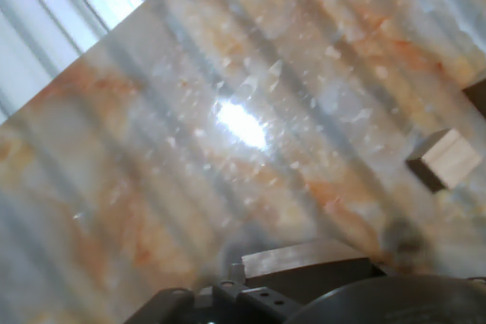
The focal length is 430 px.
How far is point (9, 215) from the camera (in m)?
0.318
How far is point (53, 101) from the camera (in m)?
0.322
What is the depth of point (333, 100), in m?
0.320
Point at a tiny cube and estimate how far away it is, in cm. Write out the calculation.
Location: (441, 161)
Endpoints: (422, 180), (465, 139)
Span in pixels = sqrt((465 - 422)**2 + (180 - 139)**2) = 59 px
True span ~ 4.0 cm
Depth = focal length * true span / span in pixels = 430 * 4.0 / 59 = 29.2 cm
